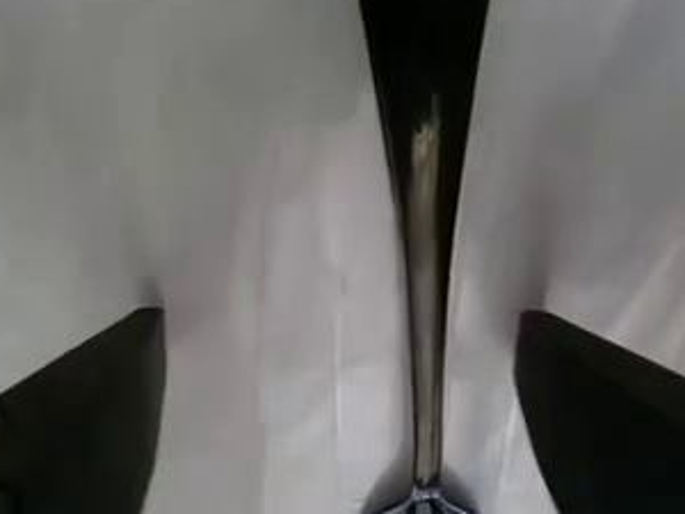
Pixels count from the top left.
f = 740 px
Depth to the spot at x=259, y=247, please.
4.2 in
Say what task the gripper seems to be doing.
reaching to pick up a utensil
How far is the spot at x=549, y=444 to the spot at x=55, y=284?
2.8 in
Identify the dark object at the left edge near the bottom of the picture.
a gripper finger
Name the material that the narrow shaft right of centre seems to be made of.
shiny metal
